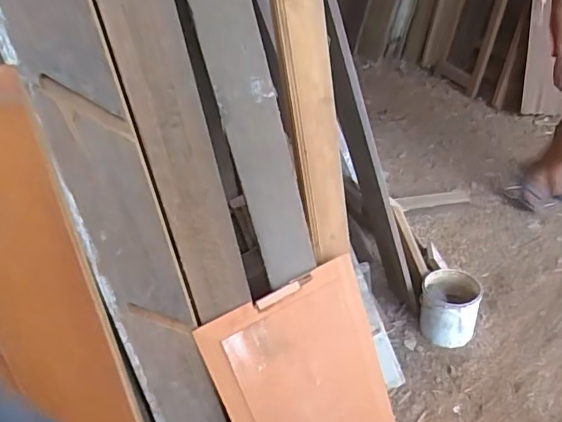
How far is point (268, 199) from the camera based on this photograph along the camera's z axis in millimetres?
1039

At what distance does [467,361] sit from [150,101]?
118.4cm

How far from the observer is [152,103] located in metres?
0.856

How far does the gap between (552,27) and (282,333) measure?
2.117 meters

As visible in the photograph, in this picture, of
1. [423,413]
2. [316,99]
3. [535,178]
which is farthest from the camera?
[535,178]

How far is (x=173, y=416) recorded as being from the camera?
3.551ft

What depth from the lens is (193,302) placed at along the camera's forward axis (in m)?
1.023

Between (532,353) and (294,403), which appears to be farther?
(532,353)

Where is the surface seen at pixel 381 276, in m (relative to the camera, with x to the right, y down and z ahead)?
(0.391, 0.254, 1.989)

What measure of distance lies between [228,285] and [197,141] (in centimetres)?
29.2

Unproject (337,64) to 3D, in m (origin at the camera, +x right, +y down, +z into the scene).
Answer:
(0.127, -0.319, 1.159)

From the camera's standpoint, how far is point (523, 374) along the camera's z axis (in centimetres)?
144.5

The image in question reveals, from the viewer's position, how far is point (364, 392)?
1.241 metres

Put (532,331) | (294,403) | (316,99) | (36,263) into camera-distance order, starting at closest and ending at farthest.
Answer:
(36,263), (316,99), (294,403), (532,331)

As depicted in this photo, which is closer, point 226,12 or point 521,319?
point 226,12

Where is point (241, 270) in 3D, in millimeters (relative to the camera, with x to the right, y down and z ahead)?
(-76, 117, 1032)

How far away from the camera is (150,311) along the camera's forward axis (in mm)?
982

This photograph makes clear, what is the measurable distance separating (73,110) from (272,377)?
2.096 feet

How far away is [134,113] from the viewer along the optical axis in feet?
2.793

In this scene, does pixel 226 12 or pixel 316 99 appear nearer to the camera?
pixel 226 12

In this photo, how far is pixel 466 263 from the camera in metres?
1.910

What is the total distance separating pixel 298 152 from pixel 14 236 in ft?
1.622

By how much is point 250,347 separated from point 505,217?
5.002 ft
